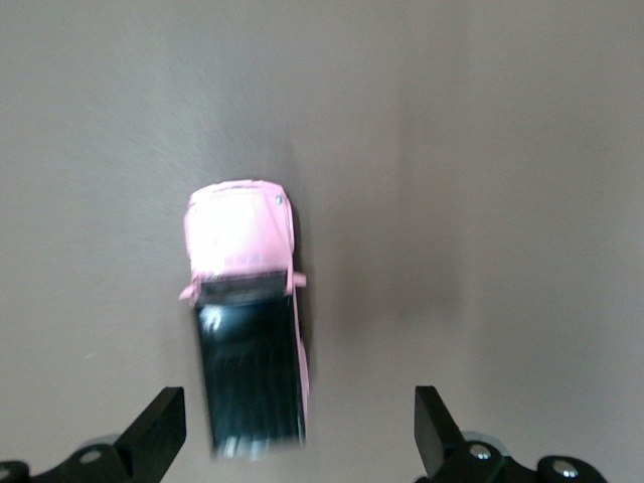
camera-to-point at column 532, row 252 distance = 224 mm
d_depth(the point at column 98, row 425, the point at column 138, row 451) = 90 mm
camera depth of the point at column 104, row 40 = 185 mm
